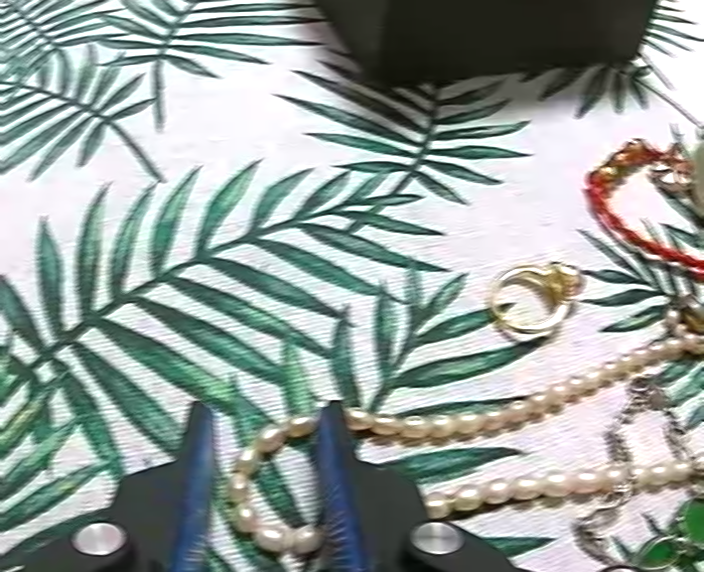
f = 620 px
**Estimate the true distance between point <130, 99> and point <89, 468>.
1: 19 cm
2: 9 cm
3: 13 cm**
3

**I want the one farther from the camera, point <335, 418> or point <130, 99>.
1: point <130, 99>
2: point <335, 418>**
1

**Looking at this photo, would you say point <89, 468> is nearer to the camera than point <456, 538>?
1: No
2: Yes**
1

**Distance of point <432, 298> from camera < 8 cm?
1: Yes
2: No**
2

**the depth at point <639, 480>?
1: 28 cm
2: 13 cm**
2

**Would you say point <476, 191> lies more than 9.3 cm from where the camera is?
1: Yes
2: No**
1

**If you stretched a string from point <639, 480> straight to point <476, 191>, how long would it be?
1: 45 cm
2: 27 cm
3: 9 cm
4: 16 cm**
3

